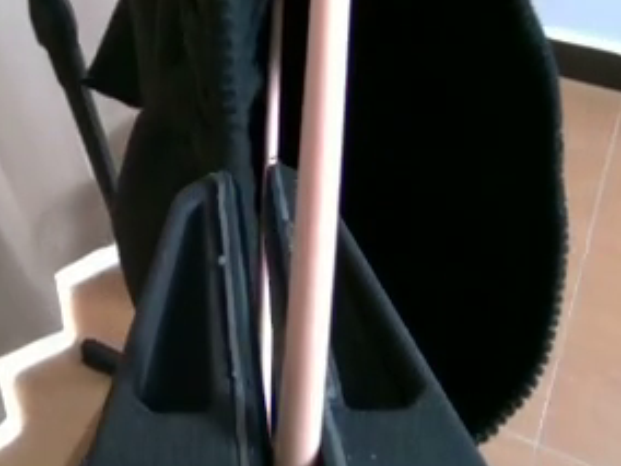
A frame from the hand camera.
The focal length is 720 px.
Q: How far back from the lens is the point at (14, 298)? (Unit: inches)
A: About 42.8 inches.
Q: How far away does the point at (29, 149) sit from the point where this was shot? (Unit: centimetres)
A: About 105.0 centimetres.
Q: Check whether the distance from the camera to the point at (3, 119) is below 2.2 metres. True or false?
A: True.
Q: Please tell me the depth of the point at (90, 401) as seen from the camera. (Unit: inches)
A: About 47.2 inches.
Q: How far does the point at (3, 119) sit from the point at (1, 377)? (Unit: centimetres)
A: About 48.0 centimetres.
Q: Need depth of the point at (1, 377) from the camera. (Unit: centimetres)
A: About 118.0 centimetres.
